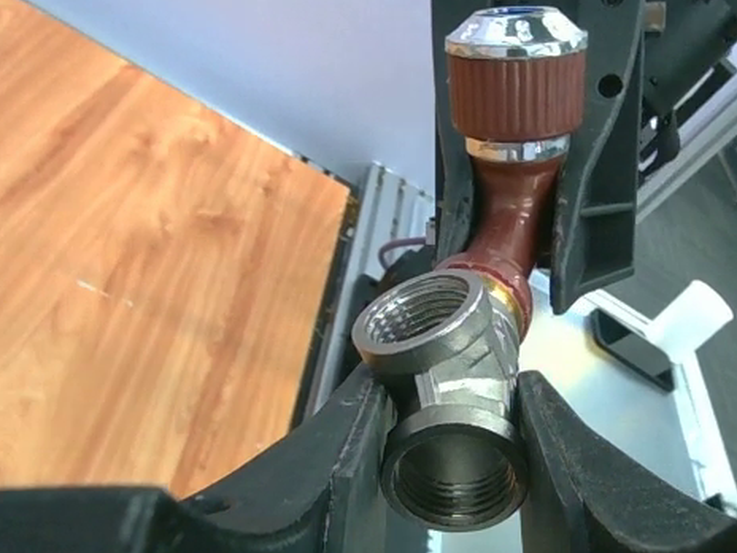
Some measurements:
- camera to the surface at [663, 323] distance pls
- I'd say 95.9 cm.
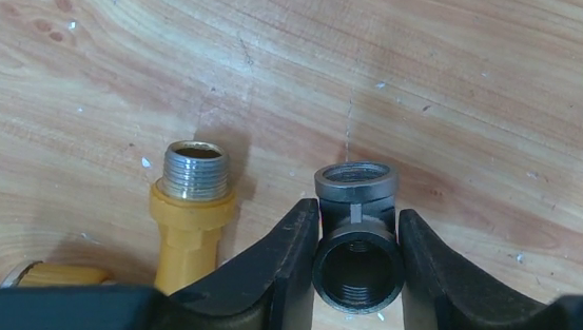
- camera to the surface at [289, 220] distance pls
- I'd say 13.0 cm.
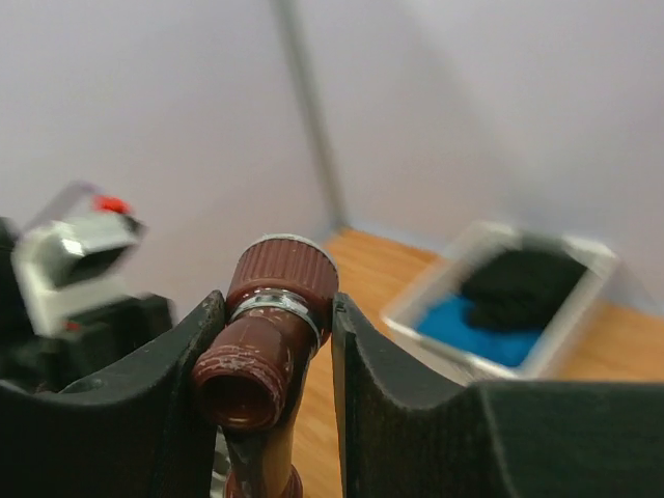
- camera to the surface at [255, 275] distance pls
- I'd say 13.2 cm.
